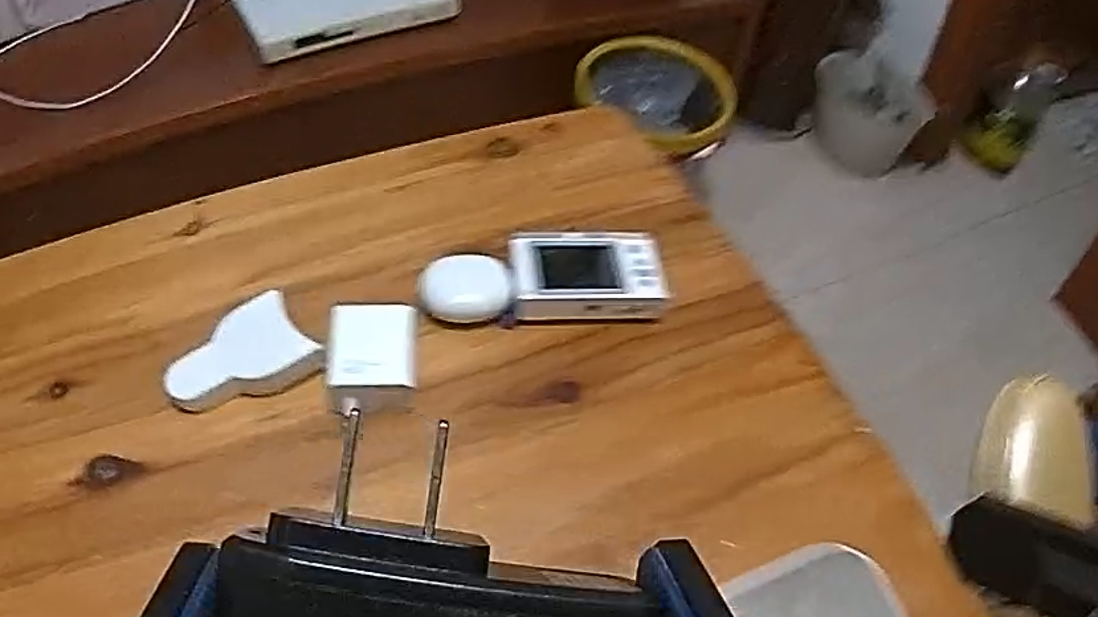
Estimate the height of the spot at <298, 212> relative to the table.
0.0 cm.
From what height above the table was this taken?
36.9 cm.
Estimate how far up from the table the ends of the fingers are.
24.3 cm.
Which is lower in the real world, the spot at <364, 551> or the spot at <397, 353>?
The spot at <397, 353>.
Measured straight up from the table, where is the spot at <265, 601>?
27.6 cm.
